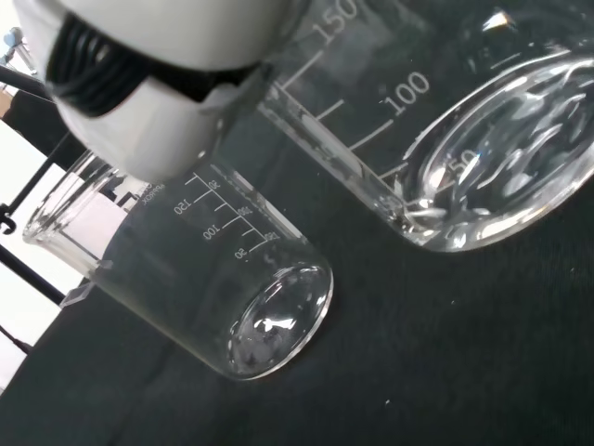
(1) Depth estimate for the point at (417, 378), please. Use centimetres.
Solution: 16.1
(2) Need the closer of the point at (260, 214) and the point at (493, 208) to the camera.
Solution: point at (493, 208)
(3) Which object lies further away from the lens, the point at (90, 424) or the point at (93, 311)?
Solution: point at (93, 311)
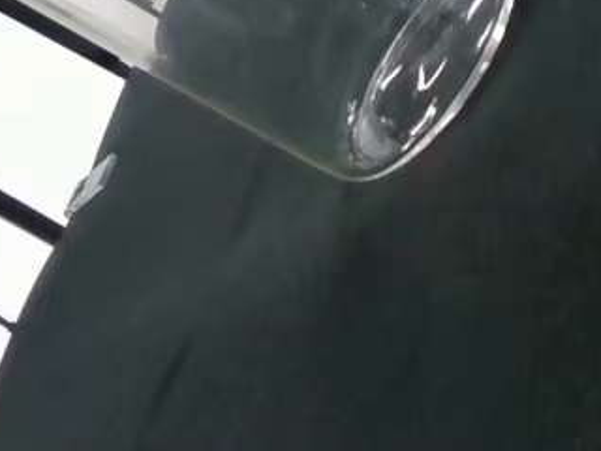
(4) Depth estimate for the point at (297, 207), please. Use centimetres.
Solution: 27.0
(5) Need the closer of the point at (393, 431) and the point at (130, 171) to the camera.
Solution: point at (393, 431)
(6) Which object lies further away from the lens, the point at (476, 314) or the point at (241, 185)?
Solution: point at (241, 185)
